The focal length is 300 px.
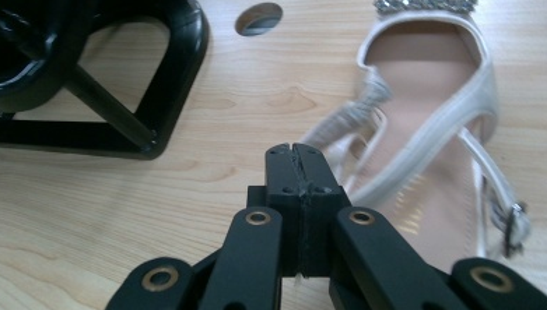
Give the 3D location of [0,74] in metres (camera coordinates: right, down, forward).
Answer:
(-0.153, -0.045, 0.165)

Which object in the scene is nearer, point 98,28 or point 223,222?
point 223,222

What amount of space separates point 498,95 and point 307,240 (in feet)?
0.585

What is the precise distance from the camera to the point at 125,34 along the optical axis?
14.02 inches

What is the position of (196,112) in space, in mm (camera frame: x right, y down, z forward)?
(-66, -36, 257)

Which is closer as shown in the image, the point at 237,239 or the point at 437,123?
the point at 237,239

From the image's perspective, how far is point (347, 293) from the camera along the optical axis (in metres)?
0.070

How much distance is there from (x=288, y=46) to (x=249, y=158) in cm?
11.2

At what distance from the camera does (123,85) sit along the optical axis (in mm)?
306

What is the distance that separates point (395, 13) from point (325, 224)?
0.164m

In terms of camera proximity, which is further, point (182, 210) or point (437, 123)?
point (182, 210)

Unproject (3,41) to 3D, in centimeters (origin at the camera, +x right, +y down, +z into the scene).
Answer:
(-14.6, -6.2, 15.9)

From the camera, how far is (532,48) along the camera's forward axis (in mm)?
198

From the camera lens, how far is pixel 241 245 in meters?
0.063

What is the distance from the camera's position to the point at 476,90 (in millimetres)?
142

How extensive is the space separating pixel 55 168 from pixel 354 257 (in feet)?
0.993

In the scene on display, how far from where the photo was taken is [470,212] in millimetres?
155

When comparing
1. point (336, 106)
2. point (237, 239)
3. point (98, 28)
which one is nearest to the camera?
point (237, 239)

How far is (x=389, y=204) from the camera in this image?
174mm

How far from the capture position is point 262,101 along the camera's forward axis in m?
0.242

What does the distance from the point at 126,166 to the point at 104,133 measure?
4.0cm

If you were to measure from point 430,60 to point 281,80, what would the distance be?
10.7cm

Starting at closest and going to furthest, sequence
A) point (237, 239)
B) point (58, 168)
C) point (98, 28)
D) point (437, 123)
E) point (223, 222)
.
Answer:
1. point (237, 239)
2. point (437, 123)
3. point (223, 222)
4. point (58, 168)
5. point (98, 28)
